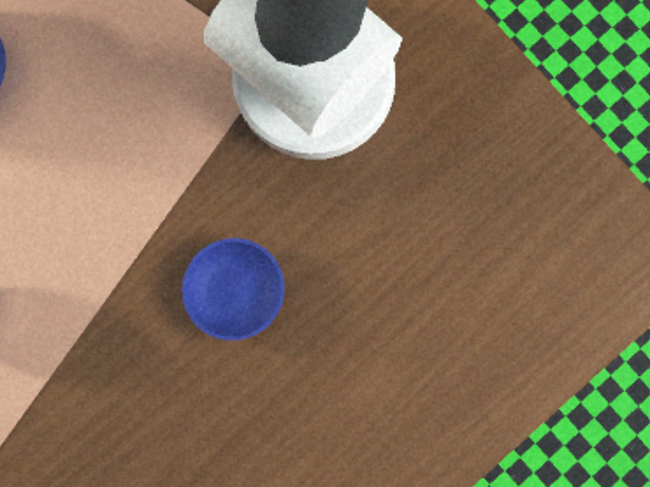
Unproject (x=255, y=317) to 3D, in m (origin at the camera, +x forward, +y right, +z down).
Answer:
(1.380, -0.056, 0.059)

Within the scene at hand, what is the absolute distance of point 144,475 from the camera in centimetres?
137.6

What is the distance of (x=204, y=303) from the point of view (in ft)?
4.54

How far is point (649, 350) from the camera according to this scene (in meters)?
2.03

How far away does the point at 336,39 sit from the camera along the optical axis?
1187 mm

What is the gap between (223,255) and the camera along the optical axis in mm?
1386

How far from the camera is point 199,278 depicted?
54.51 inches

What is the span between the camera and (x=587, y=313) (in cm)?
137.0

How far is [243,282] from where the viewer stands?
4.551ft
